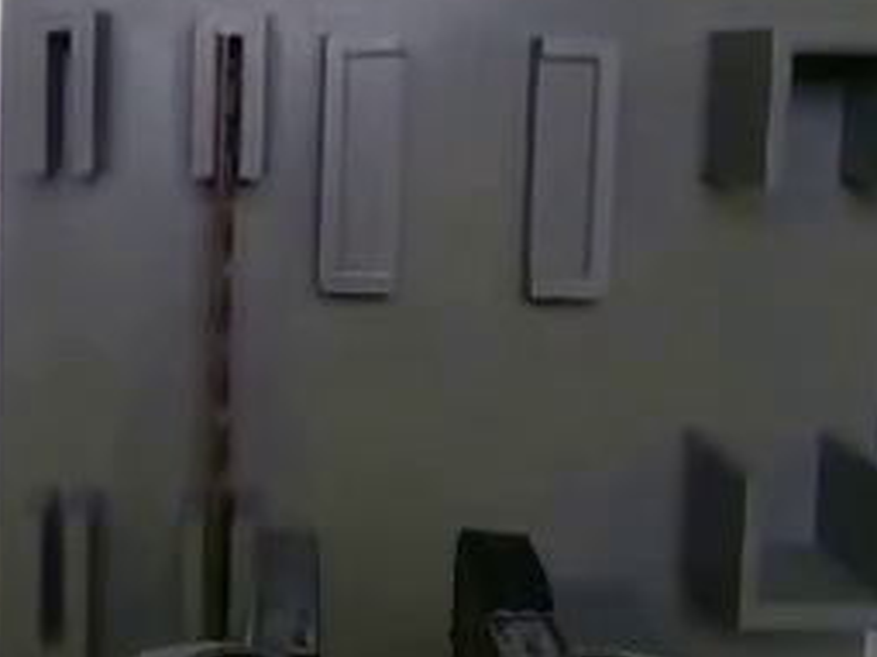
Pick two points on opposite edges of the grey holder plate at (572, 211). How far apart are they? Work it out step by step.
Real size ≈ 20.5 cm
Edge pixels: (0, 399), (876, 425)
Apparent size = sqrt((876 - 0)^2 + (425 - 399)^2) = 876 px
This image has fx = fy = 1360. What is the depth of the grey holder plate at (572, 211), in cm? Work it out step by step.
Depth = focal length * real size / apparent size = 1360 * 20.5 / 876 = 31.8 cm
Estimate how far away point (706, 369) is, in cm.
31.5
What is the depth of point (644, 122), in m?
0.309
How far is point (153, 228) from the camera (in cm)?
30.7
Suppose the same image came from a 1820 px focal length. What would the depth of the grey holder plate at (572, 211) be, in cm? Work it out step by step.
Depth = focal length * real size / apparent size = 1820 * 20.5 / 876 = 42.6 cm
